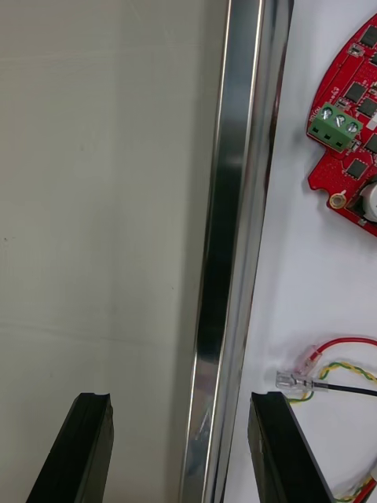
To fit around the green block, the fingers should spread 15 millimetres.
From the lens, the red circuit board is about 112 millimetres away.
